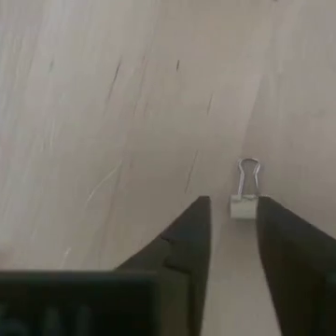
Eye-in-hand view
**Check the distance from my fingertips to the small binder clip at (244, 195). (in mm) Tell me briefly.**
The small binder clip at (244, 195) sits 19 millimeters from the gripper's fingertips.

